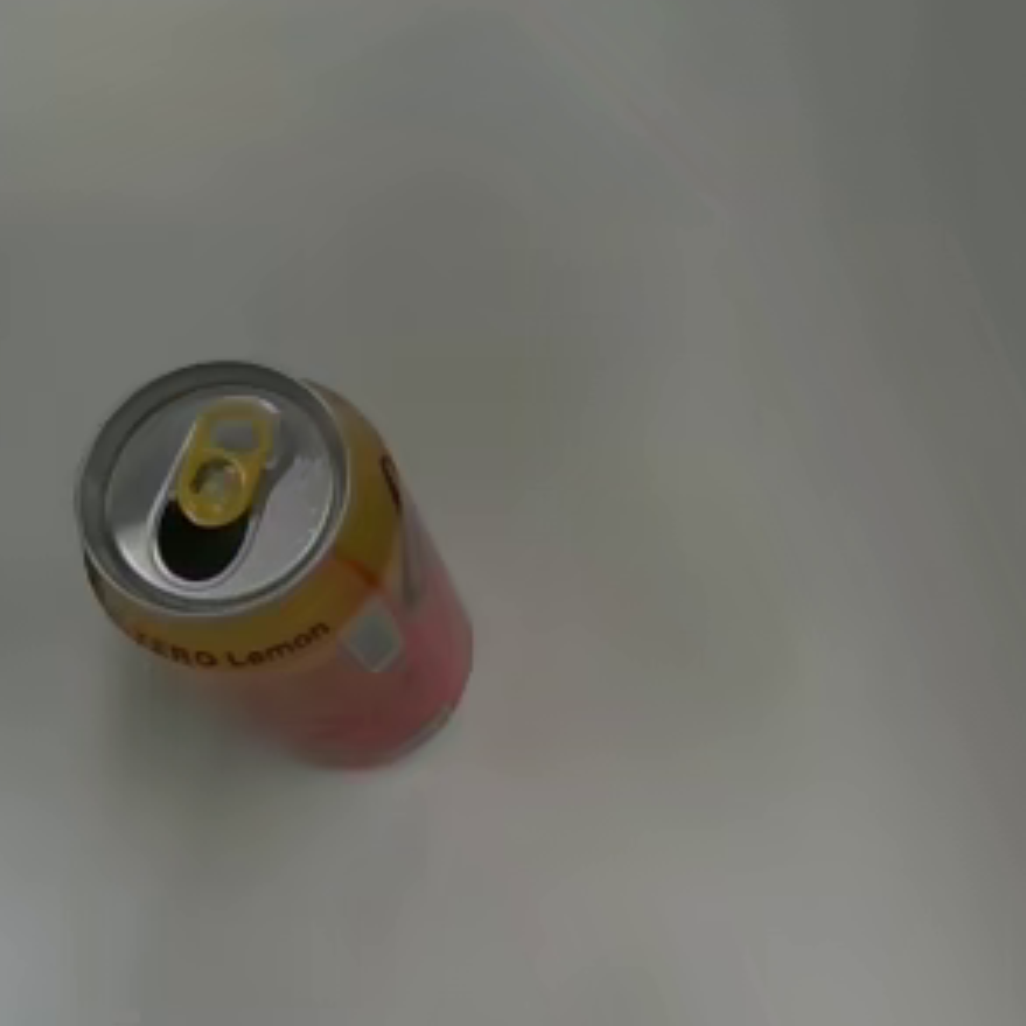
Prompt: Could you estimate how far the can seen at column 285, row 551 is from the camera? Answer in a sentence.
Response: The can seen at column 285, row 551 appears at a camera distance of 26.5 centimetres.

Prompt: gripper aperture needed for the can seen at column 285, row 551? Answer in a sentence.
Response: Edge to edge, the can seen at column 285, row 551 spans 6.1 centimetres.

